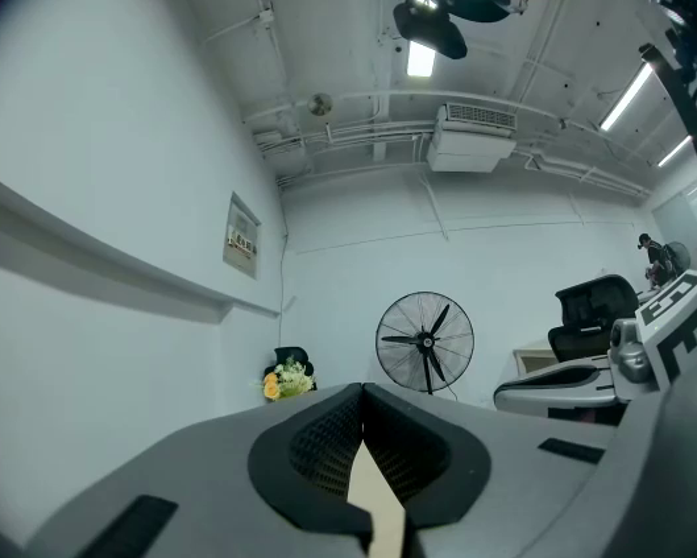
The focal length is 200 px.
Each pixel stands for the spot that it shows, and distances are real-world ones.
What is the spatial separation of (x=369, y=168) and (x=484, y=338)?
96.61 inches

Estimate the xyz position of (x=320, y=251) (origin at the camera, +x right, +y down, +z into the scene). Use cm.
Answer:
(-31.3, -31.3, 222.0)

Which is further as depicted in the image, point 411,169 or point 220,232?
point 411,169

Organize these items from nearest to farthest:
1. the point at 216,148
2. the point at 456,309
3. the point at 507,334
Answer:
the point at 216,148 < the point at 456,309 < the point at 507,334

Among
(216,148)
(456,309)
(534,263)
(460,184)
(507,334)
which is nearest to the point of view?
(216,148)

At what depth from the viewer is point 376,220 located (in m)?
2.281

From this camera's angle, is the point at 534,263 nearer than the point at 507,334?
No

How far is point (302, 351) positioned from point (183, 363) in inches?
41.68

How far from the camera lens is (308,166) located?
2.251 meters

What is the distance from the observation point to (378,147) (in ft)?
7.345

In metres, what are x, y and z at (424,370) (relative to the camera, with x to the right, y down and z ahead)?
(0.644, 0.773, 1.518)

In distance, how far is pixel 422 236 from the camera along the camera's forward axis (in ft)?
7.129

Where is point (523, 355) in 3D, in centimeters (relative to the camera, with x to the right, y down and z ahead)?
(179.1, 78.0, 153.5)

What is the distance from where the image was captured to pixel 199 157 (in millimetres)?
949

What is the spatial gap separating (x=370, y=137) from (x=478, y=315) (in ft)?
7.645

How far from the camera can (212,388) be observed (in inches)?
39.70

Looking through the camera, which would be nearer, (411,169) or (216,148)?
(216,148)

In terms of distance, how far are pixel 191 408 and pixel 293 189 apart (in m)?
2.563

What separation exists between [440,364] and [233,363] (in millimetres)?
1565

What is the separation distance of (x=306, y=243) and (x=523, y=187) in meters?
3.308

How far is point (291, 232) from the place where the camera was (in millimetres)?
2323

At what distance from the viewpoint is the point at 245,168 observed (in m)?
1.542

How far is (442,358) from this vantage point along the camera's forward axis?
1.472 metres
